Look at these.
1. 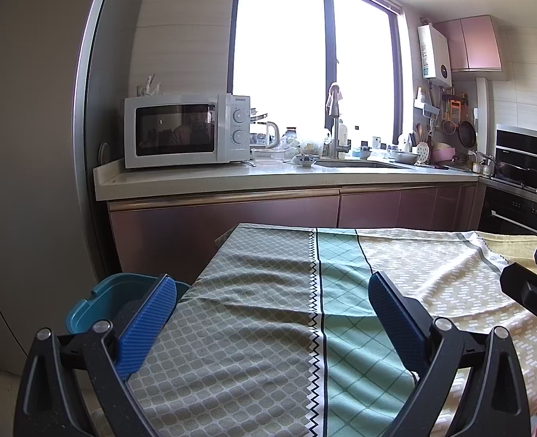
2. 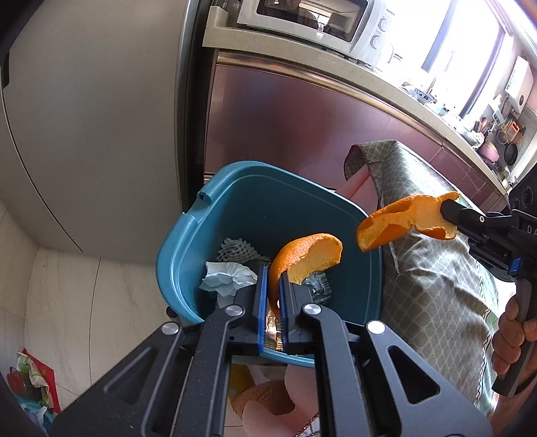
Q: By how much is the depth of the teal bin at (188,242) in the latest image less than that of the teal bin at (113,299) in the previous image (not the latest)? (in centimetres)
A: 19.7cm.
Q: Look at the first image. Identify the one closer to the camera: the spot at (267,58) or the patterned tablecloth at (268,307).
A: The patterned tablecloth at (268,307).
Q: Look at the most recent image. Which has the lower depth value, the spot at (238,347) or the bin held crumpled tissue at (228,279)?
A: The spot at (238,347).
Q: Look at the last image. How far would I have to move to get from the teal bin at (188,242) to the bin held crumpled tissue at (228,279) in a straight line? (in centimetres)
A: About 8.8cm.
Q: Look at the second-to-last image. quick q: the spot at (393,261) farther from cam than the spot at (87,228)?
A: No.
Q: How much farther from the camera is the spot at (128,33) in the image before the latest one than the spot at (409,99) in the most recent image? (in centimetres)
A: 31.1cm.
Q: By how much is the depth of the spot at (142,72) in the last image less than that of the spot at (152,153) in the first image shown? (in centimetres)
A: 51.1cm.
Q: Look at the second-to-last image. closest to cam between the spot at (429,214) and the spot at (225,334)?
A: The spot at (225,334).
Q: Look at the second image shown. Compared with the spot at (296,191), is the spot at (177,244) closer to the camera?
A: Yes.
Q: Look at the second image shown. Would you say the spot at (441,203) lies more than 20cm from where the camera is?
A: No.
